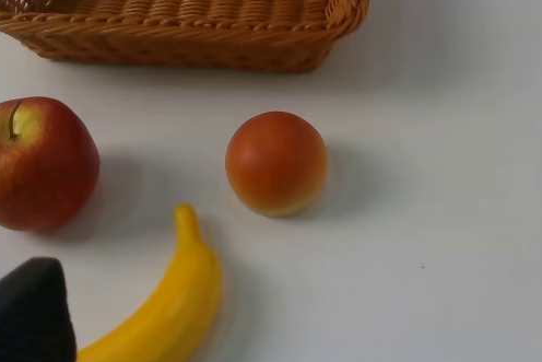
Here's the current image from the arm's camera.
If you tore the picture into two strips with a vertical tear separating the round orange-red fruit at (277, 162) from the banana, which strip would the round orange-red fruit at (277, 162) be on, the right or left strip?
right

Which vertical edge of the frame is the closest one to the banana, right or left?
left

